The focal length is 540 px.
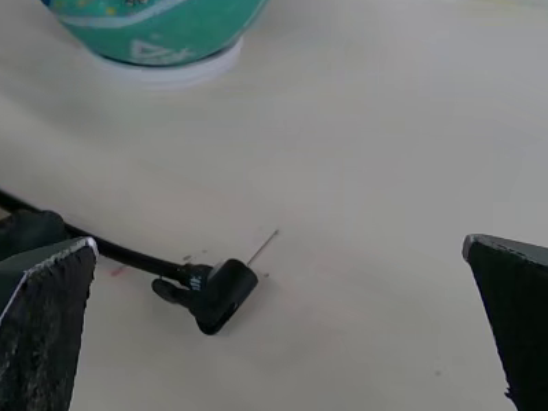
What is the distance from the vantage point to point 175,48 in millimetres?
317

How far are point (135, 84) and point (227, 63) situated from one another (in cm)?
6.3

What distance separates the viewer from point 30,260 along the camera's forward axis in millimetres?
78

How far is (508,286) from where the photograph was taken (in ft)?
0.30

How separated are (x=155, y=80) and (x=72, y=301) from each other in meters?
0.28

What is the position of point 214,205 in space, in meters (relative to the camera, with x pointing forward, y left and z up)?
(0.269, 0.030, 0.000)

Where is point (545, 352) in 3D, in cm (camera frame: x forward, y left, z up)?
(8.0, -3.9, -2.1)

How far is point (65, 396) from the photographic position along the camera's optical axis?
0.273 feet

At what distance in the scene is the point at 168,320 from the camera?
8.51 inches

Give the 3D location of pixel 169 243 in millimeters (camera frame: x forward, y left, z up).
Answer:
(247, 49, -18)

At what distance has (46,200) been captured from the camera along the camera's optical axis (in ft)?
0.87

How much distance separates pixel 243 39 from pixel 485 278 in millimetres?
333

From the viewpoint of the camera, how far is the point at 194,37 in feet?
1.03

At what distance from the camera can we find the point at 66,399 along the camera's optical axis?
84 millimetres

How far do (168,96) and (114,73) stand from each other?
0.154ft

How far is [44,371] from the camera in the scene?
0.07 metres

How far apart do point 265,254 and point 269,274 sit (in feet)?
0.04
